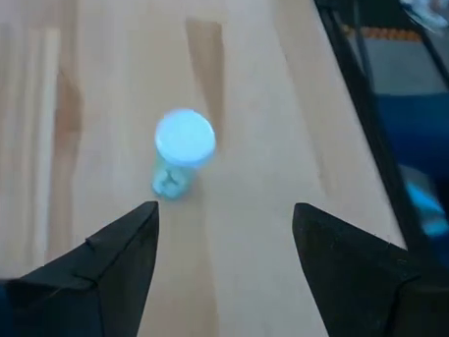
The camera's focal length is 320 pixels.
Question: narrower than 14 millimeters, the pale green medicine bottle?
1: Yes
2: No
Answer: 2

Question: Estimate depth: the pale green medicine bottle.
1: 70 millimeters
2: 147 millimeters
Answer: 2

